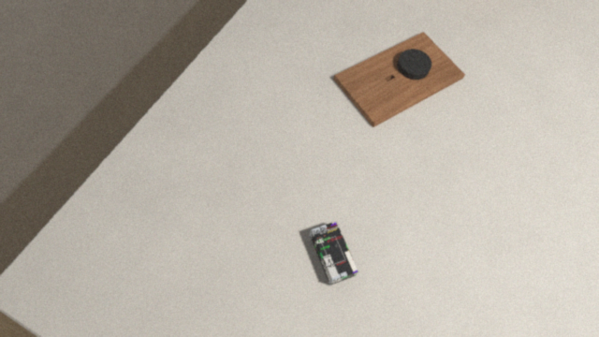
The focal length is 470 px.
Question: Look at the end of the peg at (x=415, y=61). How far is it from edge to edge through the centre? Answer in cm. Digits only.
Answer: 4.1

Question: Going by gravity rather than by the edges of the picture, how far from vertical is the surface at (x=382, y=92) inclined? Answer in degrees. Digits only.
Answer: 90

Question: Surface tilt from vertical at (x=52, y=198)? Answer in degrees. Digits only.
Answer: 0

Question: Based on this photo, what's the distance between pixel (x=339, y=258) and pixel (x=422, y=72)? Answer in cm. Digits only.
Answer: 26.1

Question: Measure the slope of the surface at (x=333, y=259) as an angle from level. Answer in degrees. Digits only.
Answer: 0

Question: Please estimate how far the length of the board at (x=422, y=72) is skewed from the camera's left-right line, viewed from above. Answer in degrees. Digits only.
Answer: 33

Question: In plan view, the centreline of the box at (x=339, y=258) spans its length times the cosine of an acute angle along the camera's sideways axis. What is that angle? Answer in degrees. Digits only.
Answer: 69

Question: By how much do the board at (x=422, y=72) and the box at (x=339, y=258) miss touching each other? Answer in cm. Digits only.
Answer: 13.5

